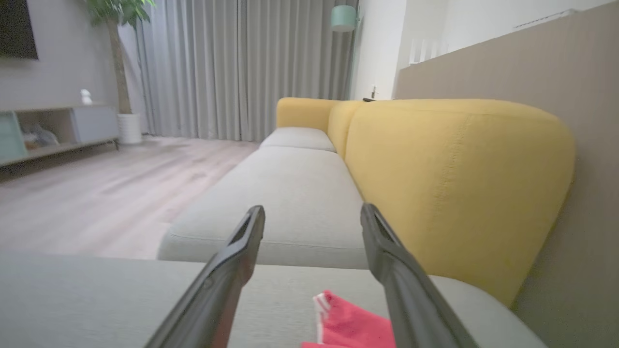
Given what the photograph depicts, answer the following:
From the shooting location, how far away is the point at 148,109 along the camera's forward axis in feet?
11.120

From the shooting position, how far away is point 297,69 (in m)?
3.246

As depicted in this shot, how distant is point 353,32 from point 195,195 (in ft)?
9.664

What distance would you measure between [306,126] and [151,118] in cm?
241.7

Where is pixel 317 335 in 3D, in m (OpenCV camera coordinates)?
(0.010, 0.169, 0.280)

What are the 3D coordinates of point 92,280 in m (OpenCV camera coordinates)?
(-0.327, 0.131, 0.346)

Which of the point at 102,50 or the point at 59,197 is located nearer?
the point at 59,197

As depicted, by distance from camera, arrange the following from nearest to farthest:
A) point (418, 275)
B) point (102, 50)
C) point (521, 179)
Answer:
1. point (418, 275)
2. point (521, 179)
3. point (102, 50)

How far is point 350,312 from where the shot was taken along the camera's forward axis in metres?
0.239

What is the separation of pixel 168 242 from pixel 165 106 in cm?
359.0

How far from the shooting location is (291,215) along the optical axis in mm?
627

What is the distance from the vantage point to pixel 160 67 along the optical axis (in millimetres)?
3212

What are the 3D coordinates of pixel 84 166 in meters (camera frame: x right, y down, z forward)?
(-1.948, -0.234, 1.993)

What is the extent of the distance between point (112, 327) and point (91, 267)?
17.1 centimetres

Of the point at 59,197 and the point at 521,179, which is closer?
the point at 521,179

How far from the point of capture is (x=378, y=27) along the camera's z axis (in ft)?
6.606

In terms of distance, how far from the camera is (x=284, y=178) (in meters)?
0.886

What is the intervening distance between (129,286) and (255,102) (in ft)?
11.158

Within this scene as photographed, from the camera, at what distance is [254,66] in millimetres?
3228

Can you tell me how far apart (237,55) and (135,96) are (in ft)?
5.019

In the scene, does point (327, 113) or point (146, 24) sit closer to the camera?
point (327, 113)

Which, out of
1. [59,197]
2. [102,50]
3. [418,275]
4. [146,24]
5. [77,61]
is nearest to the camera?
[418,275]

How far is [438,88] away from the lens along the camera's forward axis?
1.062m
